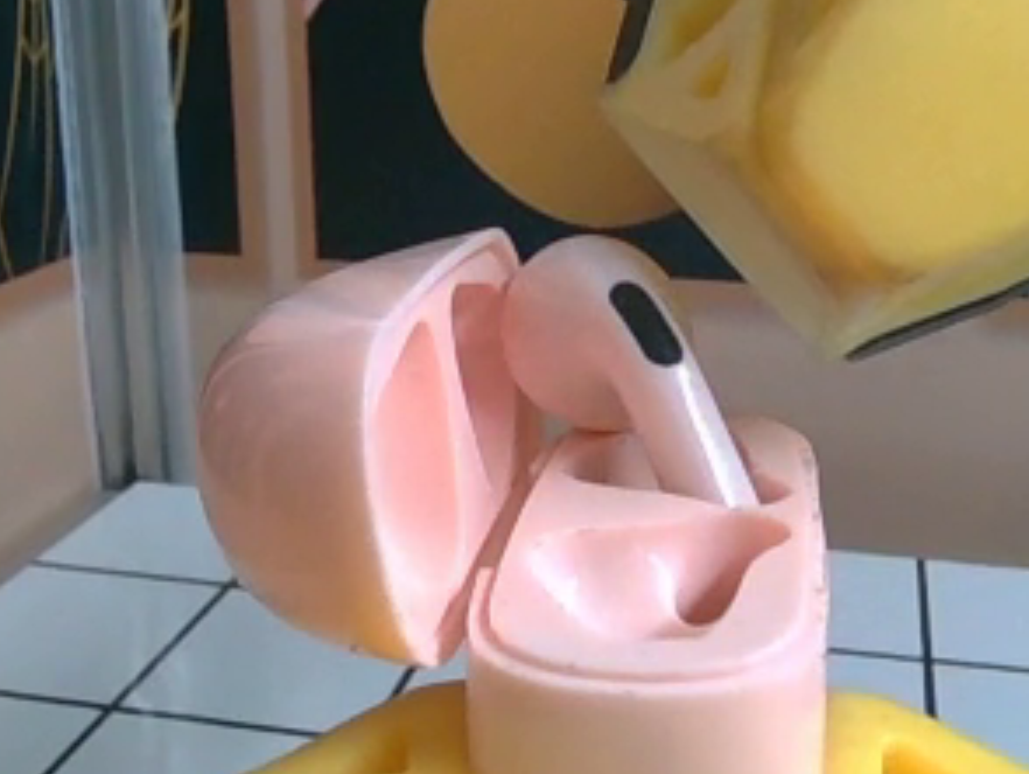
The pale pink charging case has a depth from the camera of 85mm.
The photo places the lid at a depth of 83mm.
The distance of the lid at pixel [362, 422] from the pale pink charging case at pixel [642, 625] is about 21mm.
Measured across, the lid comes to 25mm.
